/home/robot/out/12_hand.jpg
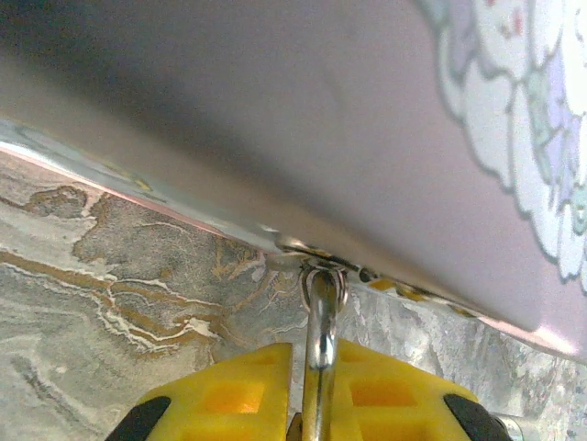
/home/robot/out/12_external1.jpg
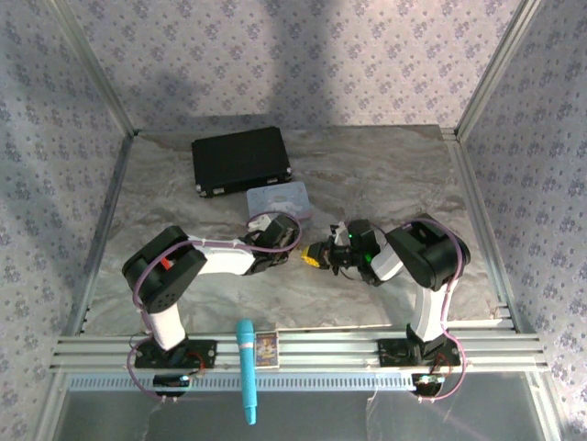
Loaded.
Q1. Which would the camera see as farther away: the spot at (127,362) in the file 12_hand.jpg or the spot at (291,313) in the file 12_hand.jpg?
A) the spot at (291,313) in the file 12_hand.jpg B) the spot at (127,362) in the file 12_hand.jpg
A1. A)

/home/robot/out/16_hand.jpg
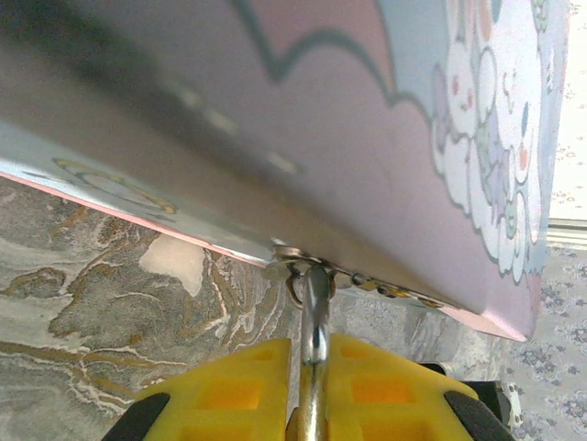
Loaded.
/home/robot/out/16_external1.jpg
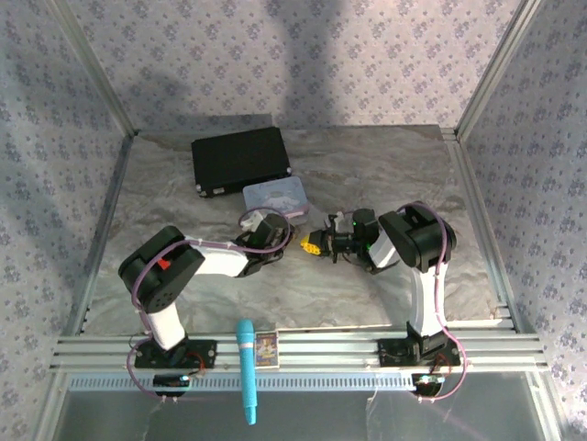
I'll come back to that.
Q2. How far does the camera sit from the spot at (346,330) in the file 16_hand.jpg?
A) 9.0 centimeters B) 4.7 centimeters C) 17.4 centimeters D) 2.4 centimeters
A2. C)

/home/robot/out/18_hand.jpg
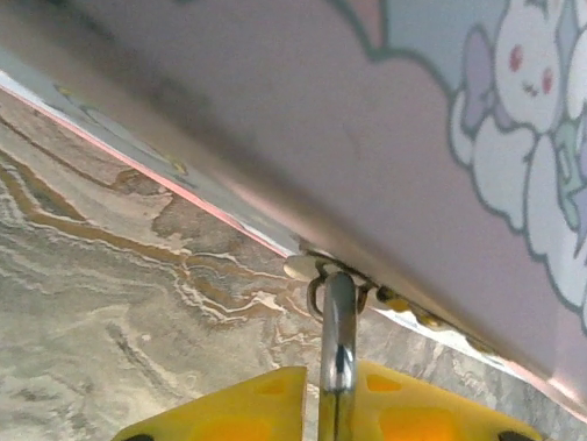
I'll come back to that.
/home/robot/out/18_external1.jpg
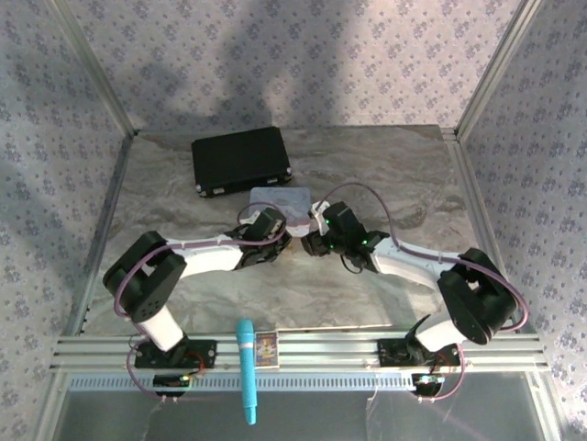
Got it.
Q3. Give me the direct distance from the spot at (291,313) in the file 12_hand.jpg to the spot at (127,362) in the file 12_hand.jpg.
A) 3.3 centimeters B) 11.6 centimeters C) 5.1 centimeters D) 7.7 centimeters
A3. C)

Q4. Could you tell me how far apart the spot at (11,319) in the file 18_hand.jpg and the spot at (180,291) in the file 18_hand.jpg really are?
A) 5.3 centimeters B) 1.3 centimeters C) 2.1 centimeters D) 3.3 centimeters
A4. D)

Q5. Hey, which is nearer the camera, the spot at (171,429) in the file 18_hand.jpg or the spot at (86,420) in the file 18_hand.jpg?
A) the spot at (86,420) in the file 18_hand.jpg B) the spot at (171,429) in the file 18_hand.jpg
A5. B)

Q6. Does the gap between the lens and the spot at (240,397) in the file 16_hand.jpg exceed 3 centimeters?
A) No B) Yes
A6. B)

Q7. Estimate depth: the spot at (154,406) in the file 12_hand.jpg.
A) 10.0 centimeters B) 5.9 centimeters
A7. B)

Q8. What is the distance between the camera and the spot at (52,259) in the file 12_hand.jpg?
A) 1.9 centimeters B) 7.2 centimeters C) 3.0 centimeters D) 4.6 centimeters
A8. B)

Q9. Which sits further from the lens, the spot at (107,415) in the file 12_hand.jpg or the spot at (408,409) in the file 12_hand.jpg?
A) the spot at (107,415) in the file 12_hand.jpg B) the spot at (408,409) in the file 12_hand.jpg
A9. A)

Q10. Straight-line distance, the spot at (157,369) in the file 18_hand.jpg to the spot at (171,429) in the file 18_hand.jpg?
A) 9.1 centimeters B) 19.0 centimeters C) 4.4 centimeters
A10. C)

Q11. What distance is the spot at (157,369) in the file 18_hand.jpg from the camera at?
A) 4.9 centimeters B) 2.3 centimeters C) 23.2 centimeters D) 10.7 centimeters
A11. D)

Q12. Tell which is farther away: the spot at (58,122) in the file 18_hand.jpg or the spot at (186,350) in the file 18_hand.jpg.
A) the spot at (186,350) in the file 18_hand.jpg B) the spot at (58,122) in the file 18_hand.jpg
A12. A)

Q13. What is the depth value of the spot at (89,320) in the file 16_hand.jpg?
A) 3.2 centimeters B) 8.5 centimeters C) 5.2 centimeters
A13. B)

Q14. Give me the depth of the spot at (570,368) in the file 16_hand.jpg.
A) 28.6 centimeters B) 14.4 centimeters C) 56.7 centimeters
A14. C)

